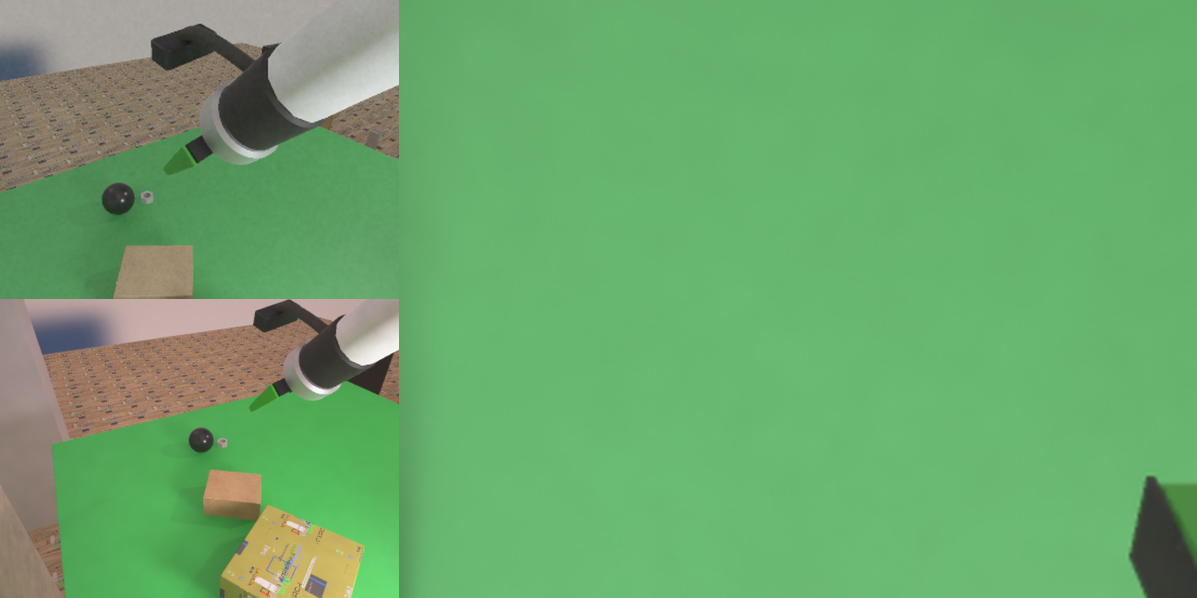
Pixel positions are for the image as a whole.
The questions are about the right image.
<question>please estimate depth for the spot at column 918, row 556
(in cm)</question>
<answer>36.7</answer>
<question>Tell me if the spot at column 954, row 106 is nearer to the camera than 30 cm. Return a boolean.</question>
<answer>False</answer>
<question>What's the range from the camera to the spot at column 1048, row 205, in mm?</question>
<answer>390</answer>
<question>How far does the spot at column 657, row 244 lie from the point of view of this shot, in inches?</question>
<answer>14.4</answer>
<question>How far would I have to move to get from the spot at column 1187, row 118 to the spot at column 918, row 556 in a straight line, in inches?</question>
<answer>5.0</answer>
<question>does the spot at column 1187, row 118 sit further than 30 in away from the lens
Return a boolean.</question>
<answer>False</answer>
